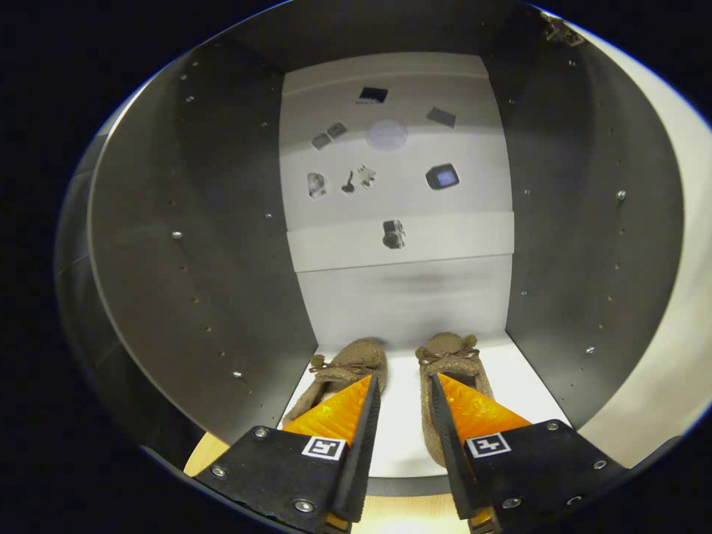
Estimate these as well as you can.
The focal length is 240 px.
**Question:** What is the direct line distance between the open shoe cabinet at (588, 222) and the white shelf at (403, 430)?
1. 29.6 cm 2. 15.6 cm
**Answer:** 1. 29.6 cm

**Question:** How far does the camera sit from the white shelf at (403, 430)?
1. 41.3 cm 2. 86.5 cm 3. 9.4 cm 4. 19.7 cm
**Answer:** 4. 19.7 cm

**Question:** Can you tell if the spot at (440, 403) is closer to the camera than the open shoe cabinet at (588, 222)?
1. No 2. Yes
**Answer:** 2. Yes

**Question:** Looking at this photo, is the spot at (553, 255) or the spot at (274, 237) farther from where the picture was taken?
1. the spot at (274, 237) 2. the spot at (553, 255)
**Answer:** 1. the spot at (274, 237)

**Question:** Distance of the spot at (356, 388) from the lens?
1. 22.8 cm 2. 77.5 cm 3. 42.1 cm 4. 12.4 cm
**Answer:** 4. 12.4 cm

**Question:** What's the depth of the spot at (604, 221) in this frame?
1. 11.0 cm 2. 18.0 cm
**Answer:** 1. 11.0 cm

